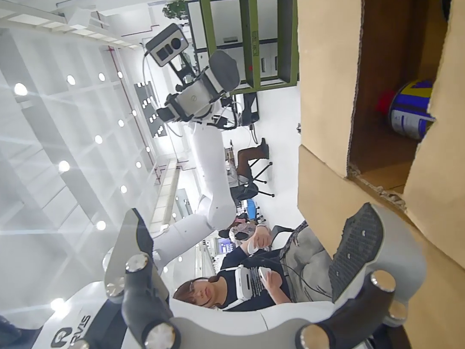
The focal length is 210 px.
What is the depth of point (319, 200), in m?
0.270
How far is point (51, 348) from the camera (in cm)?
27.5
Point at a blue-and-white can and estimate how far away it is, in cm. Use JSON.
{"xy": [408, 111], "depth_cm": 20.7}
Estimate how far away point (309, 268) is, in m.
0.916
